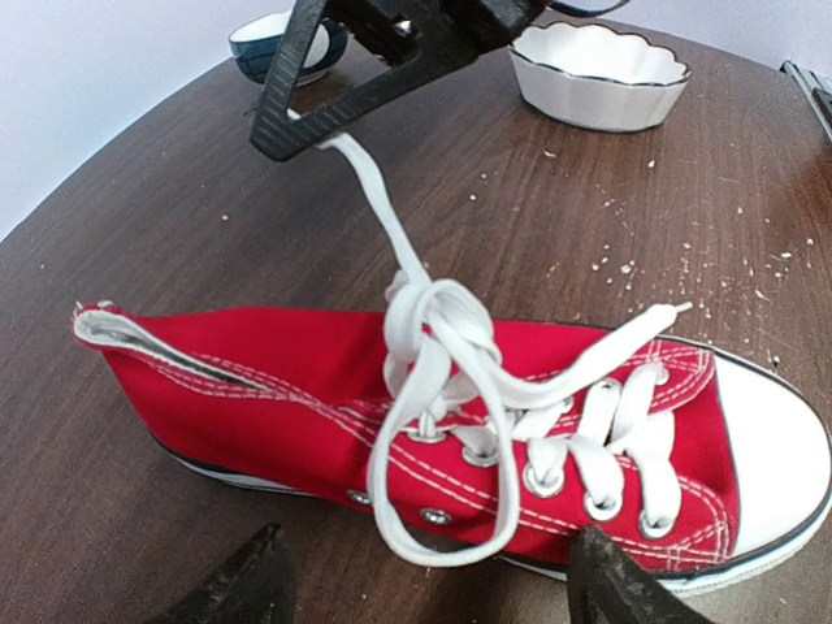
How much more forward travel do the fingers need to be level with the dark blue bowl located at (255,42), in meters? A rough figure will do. 0.30
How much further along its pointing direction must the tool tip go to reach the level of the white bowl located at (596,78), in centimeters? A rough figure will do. 21
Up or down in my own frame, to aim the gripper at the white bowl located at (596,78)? up
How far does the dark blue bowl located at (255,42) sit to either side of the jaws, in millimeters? left by 149
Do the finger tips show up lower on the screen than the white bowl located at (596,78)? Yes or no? Yes.
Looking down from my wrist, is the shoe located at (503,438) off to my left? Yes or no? No.
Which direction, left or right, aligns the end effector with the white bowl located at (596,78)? right
